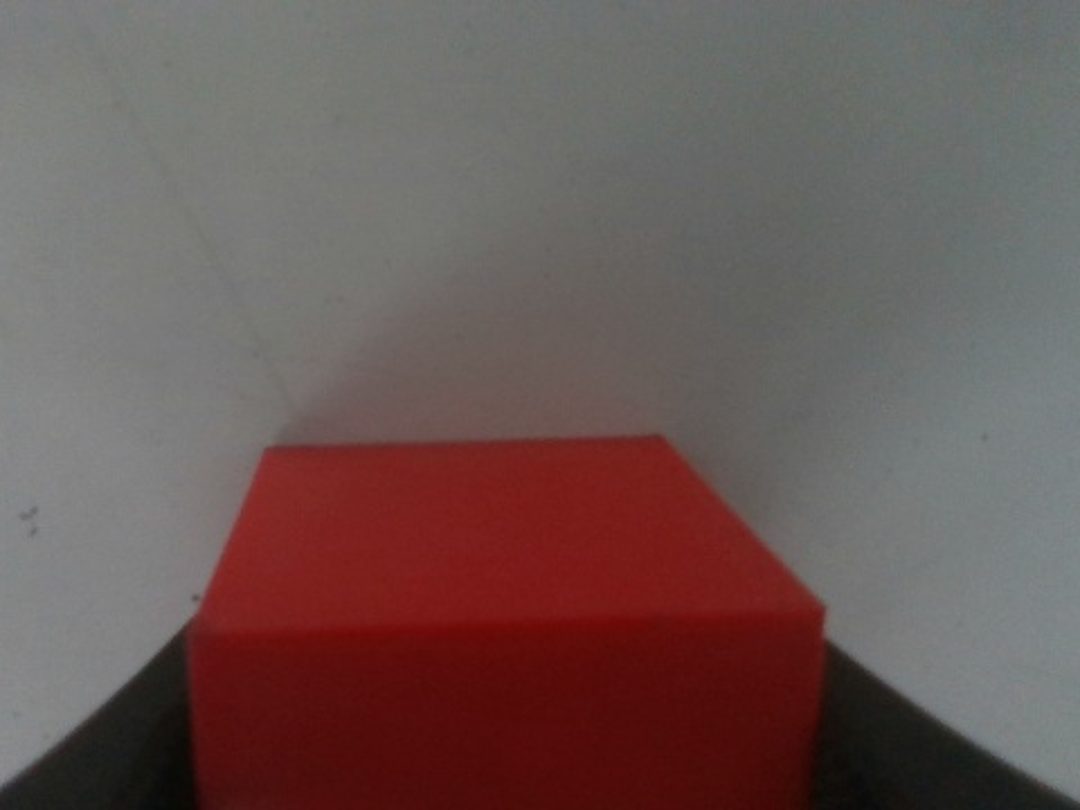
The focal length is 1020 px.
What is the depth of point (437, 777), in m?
0.088
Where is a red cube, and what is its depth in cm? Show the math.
Location: (507, 628)
Opposite edges: (192, 624), (822, 624)
Apparent span = 822 − 192 = 630 px
Real span ≈ 5.5 cm
Distance = focal length × real span / apparent span = 1020 × 5.5 / 630 = 8.9 cm
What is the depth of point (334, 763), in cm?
8.8
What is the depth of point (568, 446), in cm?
13.3
